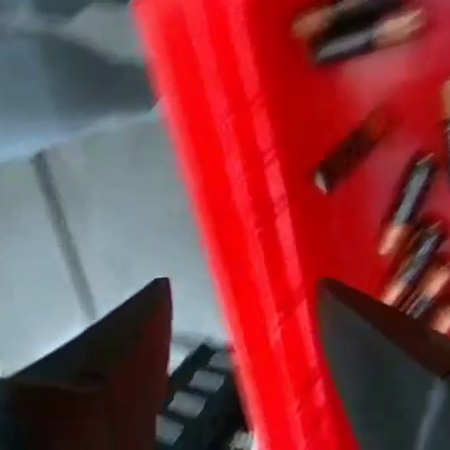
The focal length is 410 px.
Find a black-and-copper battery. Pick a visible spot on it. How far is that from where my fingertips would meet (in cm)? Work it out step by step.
Where the fingertips would meet: at (251, 295), depth ≈ 10.9 cm
Black-and-copper battery: at (419, 176), depth ≈ 19.1 cm
Forward = object depth - fingertip depth = 19.1 - 10.9 = 8.2 cm
Right of the fingertips ≈ 8.7 cm
Down from the fingertips ≈ -4.2 cm
Straight-line distance = sqrt(forward^2 + right^2 + down^2) = sqrt(8.2^2 + 8.7^2 + (-4.2)^2) = 12.7 cm
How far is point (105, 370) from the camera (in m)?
0.061
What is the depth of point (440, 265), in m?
0.200
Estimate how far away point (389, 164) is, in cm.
20.0
